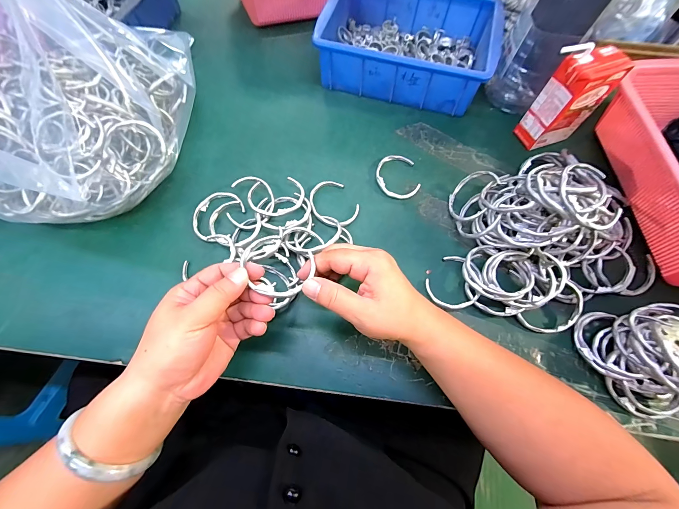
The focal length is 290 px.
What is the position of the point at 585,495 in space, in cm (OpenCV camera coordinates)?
(17.9, 17.5, 21.0)

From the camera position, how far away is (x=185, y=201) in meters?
0.364

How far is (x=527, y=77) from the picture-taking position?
1.329 feet

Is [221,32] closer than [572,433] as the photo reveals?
No

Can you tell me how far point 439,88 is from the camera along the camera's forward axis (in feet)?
1.300

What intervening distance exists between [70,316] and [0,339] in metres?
0.064

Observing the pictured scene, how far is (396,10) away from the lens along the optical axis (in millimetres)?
463

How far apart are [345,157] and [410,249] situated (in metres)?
0.159

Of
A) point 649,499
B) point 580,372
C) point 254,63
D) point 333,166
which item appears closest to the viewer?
point 649,499

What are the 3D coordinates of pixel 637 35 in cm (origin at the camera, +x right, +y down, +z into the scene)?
(45.1, -33.2, 43.8)

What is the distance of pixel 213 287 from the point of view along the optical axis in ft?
0.743

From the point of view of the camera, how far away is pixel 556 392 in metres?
0.234

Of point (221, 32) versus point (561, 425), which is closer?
point (561, 425)

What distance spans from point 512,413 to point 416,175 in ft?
0.936

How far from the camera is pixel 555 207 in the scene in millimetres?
270

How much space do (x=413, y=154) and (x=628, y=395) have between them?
348mm

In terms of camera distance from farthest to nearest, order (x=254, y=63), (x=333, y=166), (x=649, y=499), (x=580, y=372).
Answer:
(x=254, y=63), (x=333, y=166), (x=580, y=372), (x=649, y=499)

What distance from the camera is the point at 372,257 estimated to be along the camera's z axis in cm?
23.3

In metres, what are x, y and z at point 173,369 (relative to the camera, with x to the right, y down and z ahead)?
(-0.117, 0.081, 0.204)

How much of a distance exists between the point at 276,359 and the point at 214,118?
35.4 centimetres

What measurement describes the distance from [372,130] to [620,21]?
0.426 m

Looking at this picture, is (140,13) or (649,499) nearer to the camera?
(649,499)

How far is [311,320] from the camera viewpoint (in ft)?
1.032
